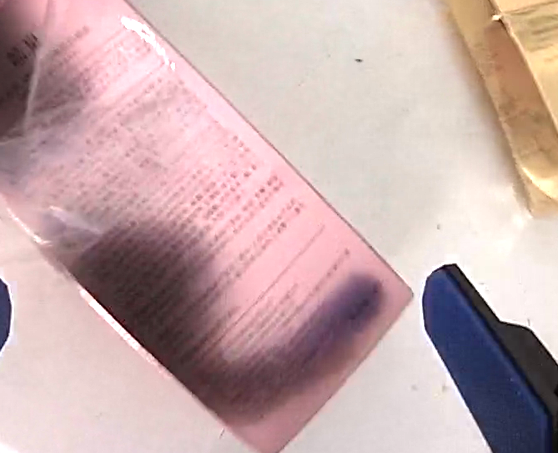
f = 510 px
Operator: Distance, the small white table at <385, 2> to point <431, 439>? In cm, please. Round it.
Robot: About 16 centimeters, straight-line.
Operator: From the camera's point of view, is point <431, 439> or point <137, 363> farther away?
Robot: That's point <431, 439>.
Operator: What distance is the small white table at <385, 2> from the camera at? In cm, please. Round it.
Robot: The camera is 17 centimeters from the small white table at <385, 2>.
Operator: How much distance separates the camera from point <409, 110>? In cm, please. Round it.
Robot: The depth is 17 centimeters.
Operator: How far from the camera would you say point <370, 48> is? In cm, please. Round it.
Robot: Around 17 centimeters.
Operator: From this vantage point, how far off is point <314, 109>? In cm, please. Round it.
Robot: Looks like 16 centimeters.
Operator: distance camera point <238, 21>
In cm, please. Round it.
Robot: I'd say 16 centimeters.
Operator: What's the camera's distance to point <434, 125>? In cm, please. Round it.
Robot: Somewhere near 18 centimeters.
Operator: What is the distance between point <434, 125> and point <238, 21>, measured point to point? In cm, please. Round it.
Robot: Estimated: 8 centimeters.
